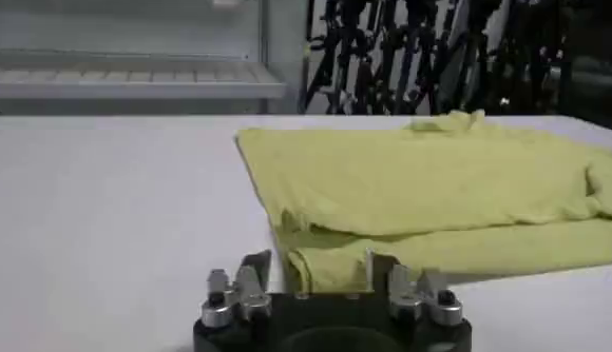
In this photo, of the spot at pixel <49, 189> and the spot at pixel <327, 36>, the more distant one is the spot at pixel <327, 36>.
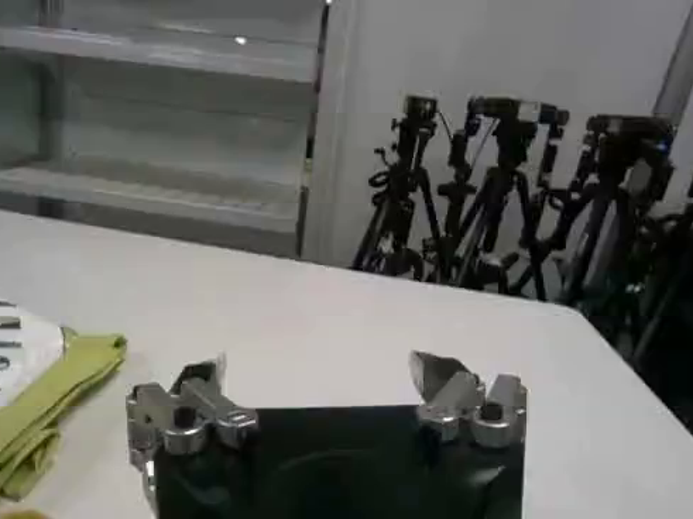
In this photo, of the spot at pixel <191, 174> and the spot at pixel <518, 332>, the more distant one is the spot at pixel <191, 174>.
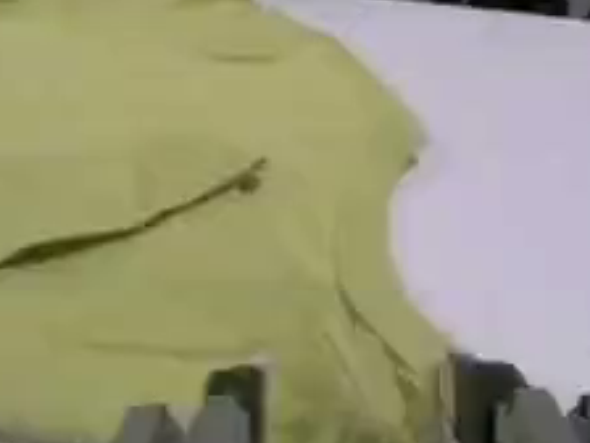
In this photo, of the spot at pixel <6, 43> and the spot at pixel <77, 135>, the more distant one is the spot at pixel <6, 43>.
